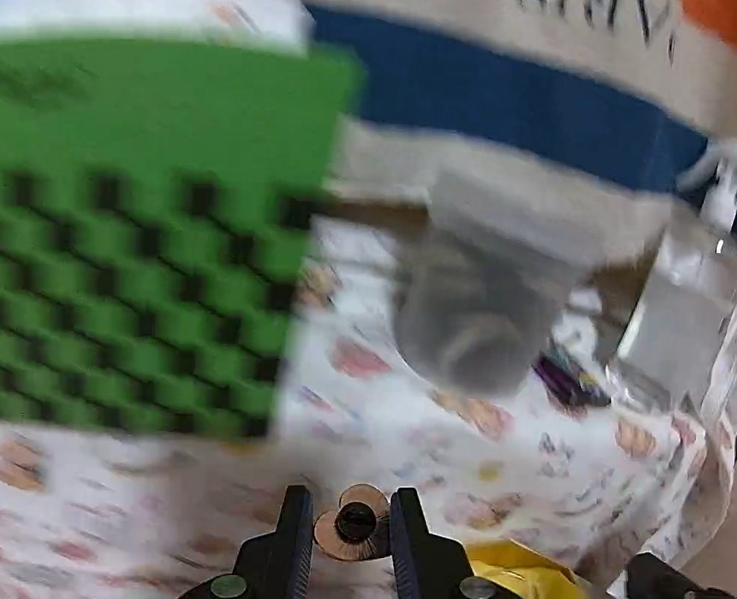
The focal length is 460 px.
Question: Okay, point <613, 374> versus point <191, 76>: which one's closer to the camera?
Answer: point <191, 76>

Question: Can you tell how far point <567, 506> is from the camera? Roughly is fine. Don't use digits.
Answer: twenty-five centimetres

Question: Judging from the image, how far is point <567, 506> from point <191, 76>? Roughly is fine. Don't use digits.
Answer: twenty-nine centimetres

Question: Say the depth of point <418, 78>. Roughly is fine. Don't use digits.
Answer: twenty-three centimetres

Question: How far back from the lens is point <200, 518>? Roughly is fine. Don't use digits.
Answer: nineteen centimetres

Question: Between point <570, 68> and point <107, 490>, which is further from where the shot was taken?
Answer: point <570, 68>

